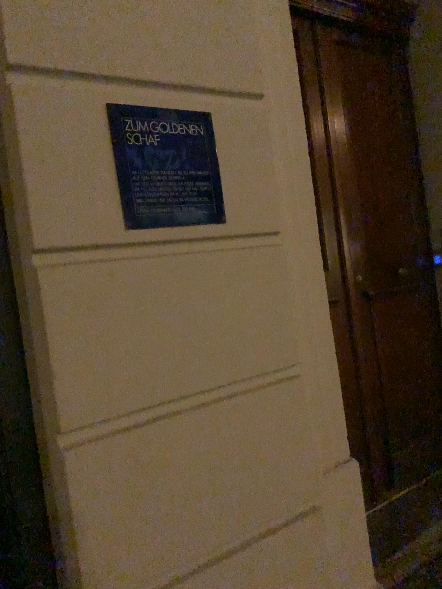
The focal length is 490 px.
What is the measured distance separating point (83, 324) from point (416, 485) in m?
2.08

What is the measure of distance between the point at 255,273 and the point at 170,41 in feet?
2.01

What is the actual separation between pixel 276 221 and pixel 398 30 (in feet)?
6.38

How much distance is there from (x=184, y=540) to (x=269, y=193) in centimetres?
91

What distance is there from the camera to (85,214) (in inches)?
41.2

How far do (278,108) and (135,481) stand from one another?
1067 millimetres

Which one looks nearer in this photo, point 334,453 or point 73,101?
point 73,101

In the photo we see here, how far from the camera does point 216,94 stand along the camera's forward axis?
126 centimetres

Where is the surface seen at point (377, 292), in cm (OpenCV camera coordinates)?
(82, 2, 253)

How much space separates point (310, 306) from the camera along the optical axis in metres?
1.48

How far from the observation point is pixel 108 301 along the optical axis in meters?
1.06

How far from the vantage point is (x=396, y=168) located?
2715mm

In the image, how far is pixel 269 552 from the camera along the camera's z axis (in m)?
1.26

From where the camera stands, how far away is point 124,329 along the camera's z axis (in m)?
1.08

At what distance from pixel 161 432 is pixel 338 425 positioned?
710 millimetres

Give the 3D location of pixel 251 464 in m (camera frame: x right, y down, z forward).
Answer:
(0.08, 0.45, 1.25)

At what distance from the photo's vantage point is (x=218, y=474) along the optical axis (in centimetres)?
119

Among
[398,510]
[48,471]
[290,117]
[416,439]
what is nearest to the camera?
[48,471]

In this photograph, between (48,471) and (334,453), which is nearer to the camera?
(48,471)

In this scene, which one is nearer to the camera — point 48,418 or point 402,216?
point 48,418

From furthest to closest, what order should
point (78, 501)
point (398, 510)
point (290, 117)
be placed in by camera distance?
point (398, 510), point (290, 117), point (78, 501)

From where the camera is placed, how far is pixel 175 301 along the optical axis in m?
1.16

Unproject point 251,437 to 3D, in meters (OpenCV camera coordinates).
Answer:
(0.08, 0.38, 1.25)
